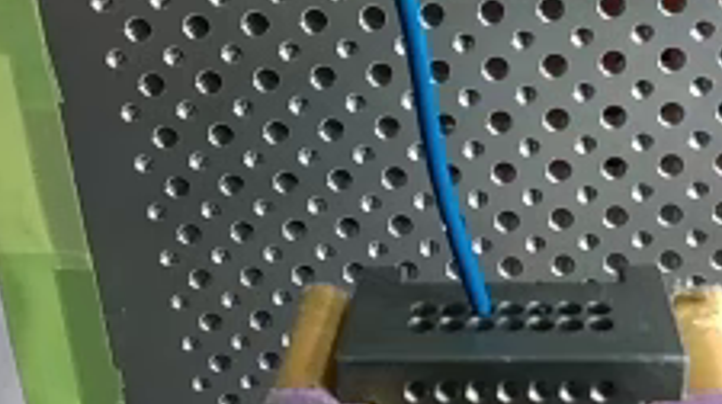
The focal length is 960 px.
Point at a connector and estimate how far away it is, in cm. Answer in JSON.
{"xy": [508, 335], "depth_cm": 11.9}
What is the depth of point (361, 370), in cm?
11.7
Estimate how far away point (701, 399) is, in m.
0.12
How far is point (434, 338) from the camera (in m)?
0.12
